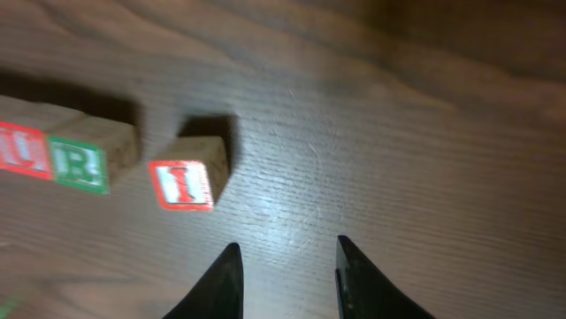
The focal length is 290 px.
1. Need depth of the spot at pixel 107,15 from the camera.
I'd estimate 5.5 inches.
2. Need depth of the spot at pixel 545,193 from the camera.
I'd estimate 5.9 inches.
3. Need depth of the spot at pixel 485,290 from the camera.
I'd estimate 7.3 inches.
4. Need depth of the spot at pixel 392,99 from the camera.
I'd estimate 5.5 inches.
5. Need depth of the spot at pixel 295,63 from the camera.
I'd estimate 5.5 inches.
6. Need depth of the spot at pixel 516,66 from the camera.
I'd estimate 5.0 inches.
